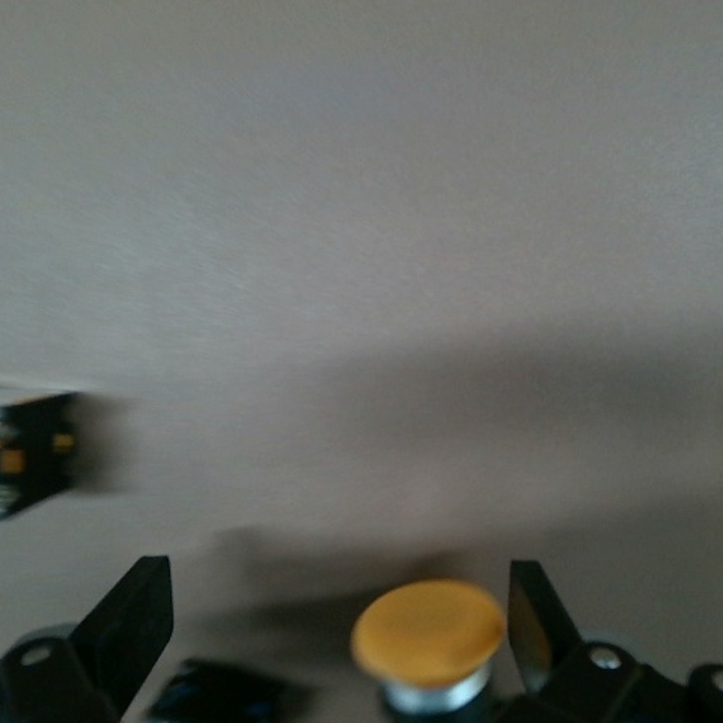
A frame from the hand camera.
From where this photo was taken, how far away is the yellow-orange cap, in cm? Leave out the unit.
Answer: 15.0
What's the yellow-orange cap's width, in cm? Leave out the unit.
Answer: 2.8
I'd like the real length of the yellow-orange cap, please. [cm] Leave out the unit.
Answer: 3.9
